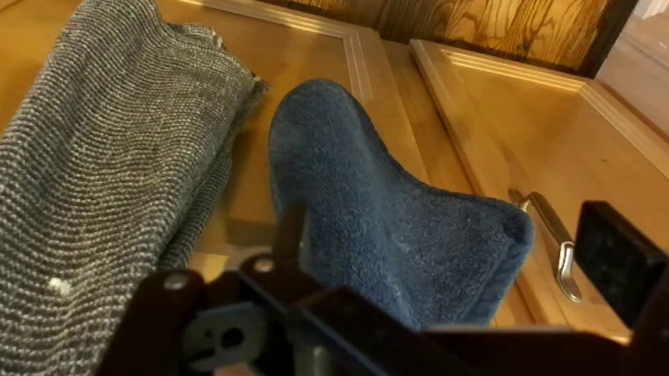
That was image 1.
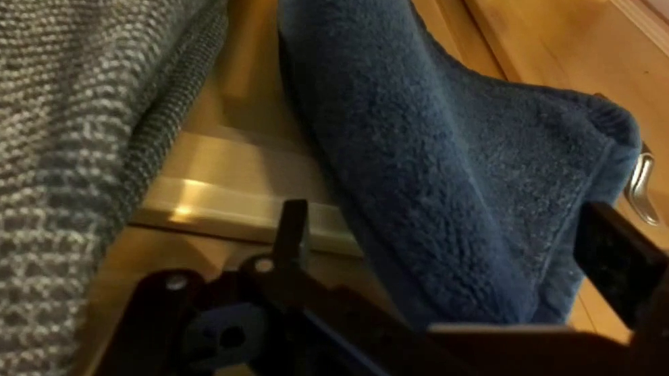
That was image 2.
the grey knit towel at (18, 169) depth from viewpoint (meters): 0.10
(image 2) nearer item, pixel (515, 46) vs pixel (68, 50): pixel (68, 50)
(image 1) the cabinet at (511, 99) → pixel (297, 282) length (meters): 0.64
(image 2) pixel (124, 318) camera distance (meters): 0.10
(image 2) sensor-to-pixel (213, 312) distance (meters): 0.11
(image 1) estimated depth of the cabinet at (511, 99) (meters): 0.68
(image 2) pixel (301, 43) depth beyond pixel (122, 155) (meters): 0.10
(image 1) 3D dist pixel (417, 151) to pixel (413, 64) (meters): 0.31
